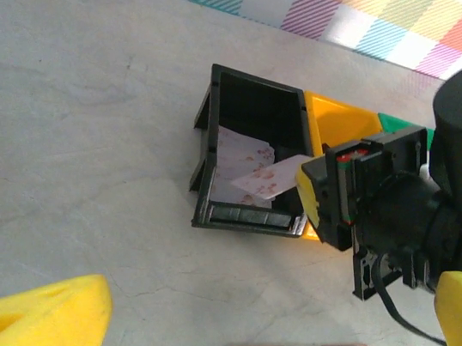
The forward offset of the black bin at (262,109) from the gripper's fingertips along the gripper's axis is 0.354 m.
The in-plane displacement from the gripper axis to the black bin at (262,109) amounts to 0.010 m left and 0.055 m down.
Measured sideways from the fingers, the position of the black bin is 0.010 m left.
